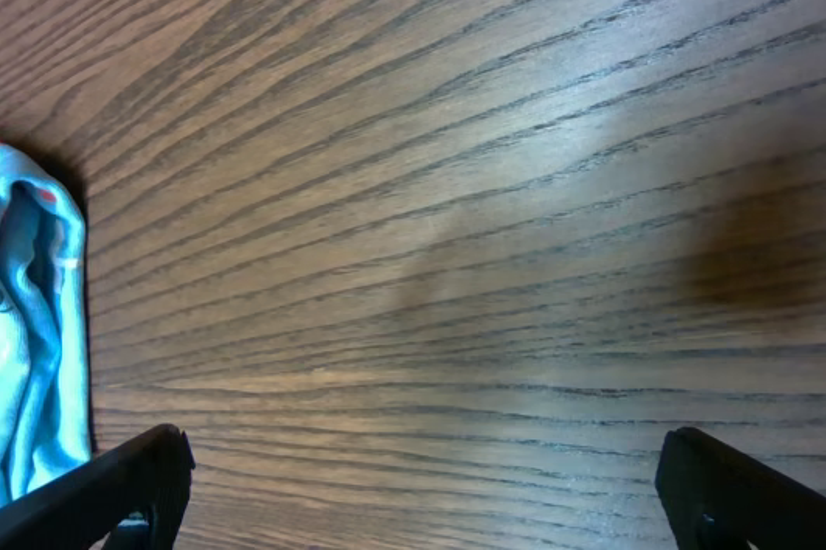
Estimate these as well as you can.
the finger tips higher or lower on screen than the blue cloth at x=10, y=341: Lower.
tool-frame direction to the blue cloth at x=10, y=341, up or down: Down.
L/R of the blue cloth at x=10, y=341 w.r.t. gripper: Left.
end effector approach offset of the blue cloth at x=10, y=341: 10 centimetres.
